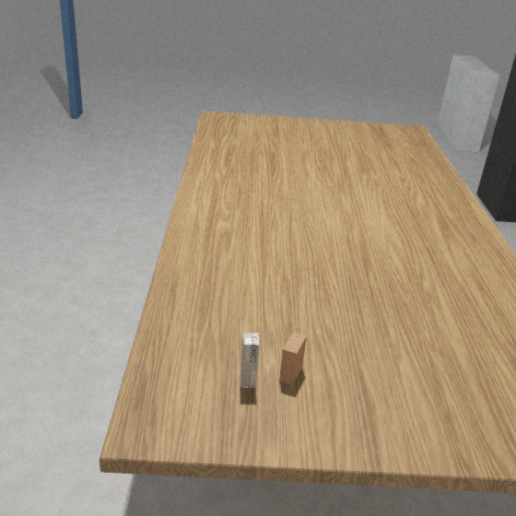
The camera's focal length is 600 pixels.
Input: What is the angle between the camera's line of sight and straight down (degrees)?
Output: 59 degrees
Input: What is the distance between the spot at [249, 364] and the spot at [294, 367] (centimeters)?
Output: 7.5 centimetres
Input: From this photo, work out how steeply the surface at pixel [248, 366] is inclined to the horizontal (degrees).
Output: 90 degrees
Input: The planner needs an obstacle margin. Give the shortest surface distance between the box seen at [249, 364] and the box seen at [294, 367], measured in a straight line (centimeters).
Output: 3.9 centimetres
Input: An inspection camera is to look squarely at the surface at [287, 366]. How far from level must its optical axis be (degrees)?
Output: 0 degrees
